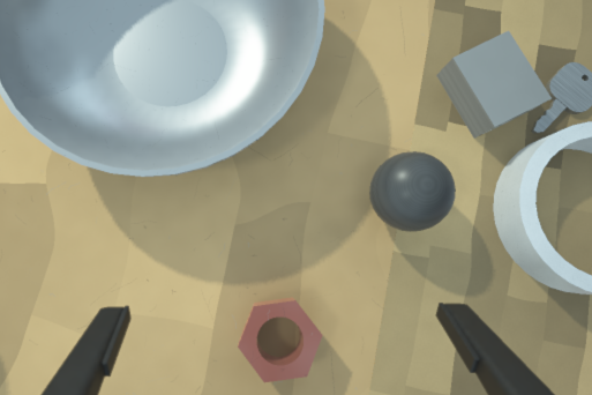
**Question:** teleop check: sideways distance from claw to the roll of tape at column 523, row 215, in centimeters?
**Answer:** right: 13.4 cm

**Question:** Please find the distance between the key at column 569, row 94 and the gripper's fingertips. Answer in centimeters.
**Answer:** 24.1 cm

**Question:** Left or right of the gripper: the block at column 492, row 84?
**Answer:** right

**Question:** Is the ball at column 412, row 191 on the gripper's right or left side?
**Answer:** right

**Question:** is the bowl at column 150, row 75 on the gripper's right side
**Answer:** no

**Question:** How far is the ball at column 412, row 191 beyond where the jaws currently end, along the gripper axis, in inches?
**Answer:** 3.5 in

